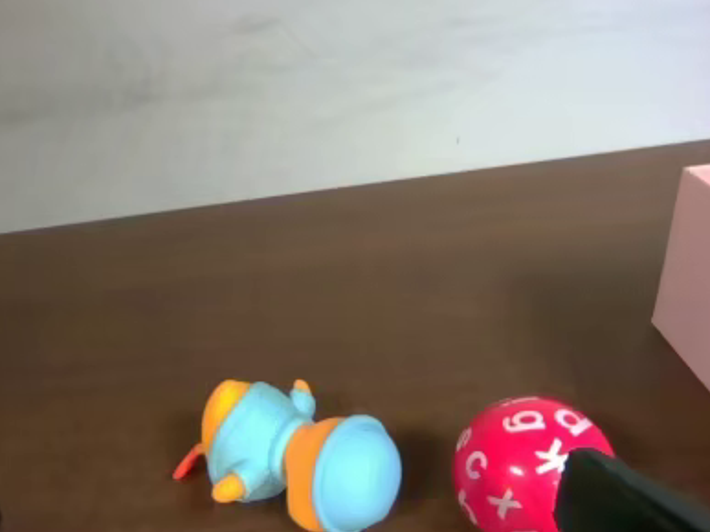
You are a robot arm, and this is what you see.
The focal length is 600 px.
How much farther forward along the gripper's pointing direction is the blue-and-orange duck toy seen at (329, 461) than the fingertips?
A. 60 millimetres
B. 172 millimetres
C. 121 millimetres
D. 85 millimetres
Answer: C
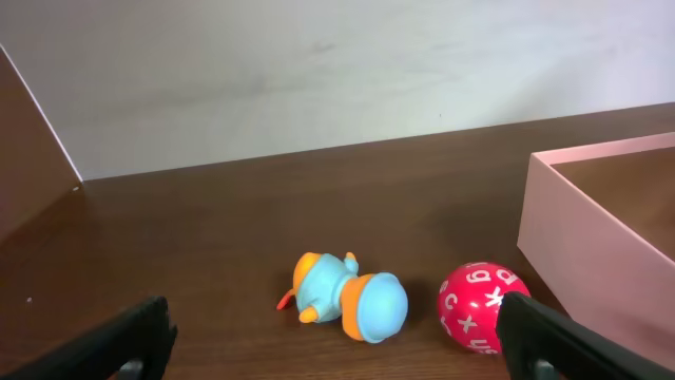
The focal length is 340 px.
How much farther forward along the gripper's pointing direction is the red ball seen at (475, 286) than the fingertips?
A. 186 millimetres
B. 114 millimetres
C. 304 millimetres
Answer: B
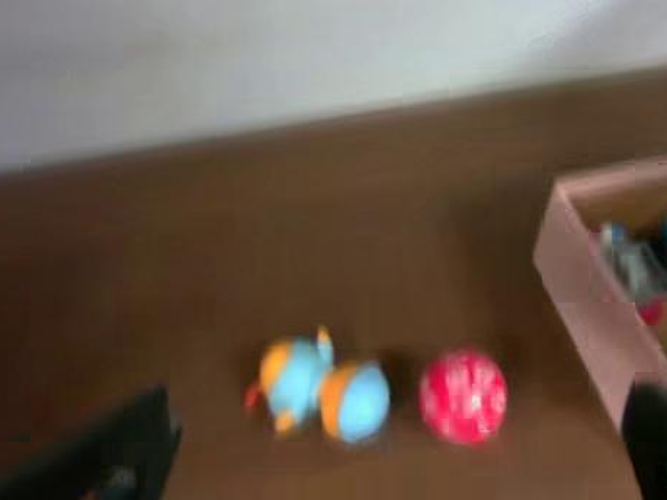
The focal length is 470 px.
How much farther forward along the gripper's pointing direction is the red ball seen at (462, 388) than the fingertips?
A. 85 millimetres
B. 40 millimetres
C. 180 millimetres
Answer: C
